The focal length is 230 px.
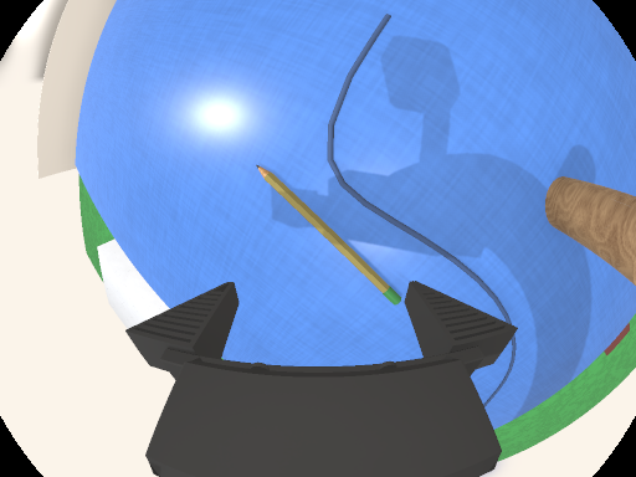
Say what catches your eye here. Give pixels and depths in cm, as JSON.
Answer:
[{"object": "pencil", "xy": [331, 236], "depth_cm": 14.8}]

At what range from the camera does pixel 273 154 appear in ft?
0.489

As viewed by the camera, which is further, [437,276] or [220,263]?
[220,263]

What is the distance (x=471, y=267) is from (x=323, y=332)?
0.133m

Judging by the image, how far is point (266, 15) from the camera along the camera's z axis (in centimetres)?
11.0

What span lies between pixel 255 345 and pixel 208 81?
0.272 m

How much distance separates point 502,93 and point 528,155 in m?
0.042

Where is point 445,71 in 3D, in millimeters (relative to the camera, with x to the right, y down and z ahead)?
(76, -100, 94)

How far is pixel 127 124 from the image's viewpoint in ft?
0.637

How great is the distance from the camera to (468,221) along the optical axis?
0.121 meters

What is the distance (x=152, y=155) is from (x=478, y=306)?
1.118 ft

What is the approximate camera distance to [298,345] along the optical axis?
20.7cm

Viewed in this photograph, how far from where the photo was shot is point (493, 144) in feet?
0.327

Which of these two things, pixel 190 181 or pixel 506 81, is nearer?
pixel 506 81

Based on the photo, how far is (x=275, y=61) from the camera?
4.87 inches

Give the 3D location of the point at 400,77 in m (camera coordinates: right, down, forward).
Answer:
(0.049, -0.096, 0.105)

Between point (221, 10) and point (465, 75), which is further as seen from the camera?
point (221, 10)

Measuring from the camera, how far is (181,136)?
0.557ft
